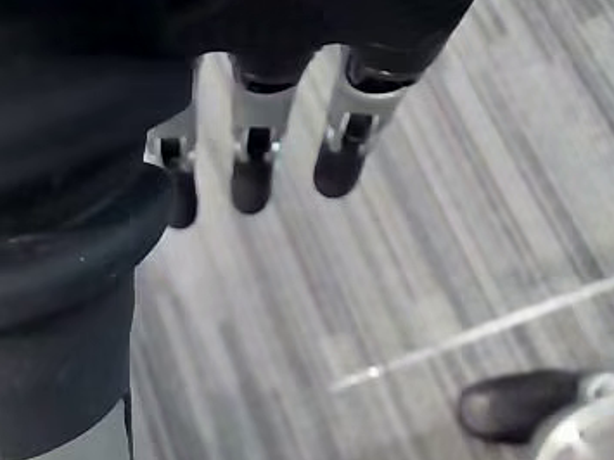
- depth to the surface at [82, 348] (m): 0.059
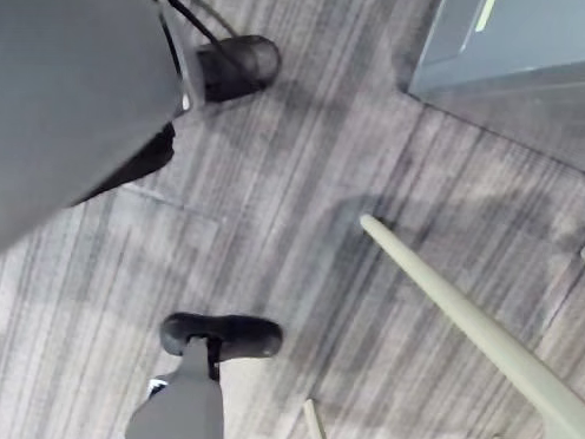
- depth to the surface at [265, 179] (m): 0.630
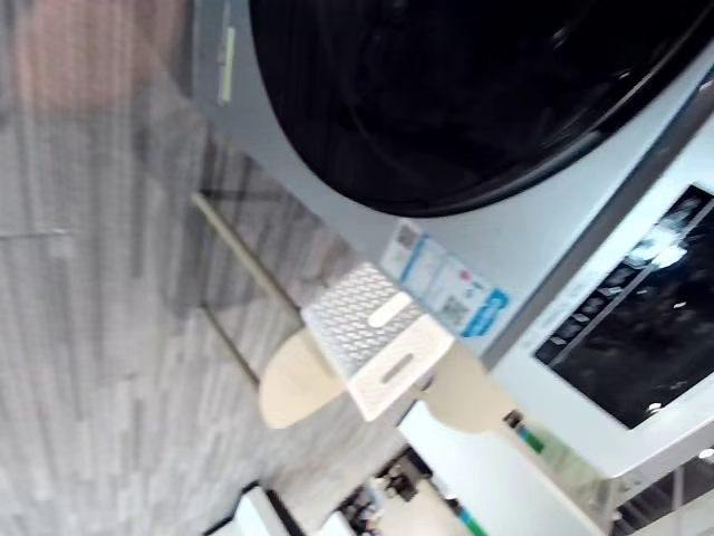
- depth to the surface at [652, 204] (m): 0.219
